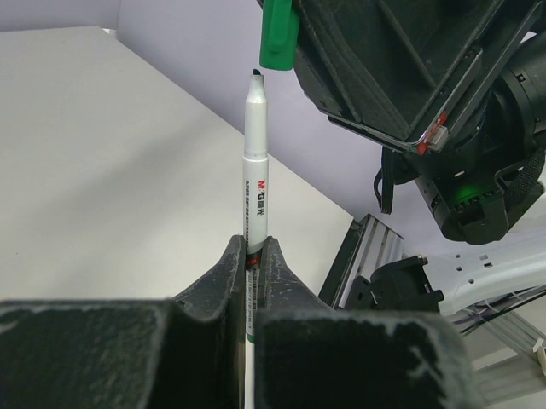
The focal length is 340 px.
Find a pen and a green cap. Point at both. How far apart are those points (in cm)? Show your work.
Pen: pixel (254, 157), depth: about 12.4 cm
Green cap: pixel (281, 20), depth: about 9.8 cm
Difference across the image: about 3.8 cm
Depth difference = 12.4 - 9.8 = 2.6 cm
Total distance = sqrt(difference across the image^2 + depth difference^2) = sqrt(3.8^2 + 2.6^2) = 4.6 cm
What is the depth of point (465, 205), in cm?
24.6
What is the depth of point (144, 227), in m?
0.450
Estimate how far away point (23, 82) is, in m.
0.521
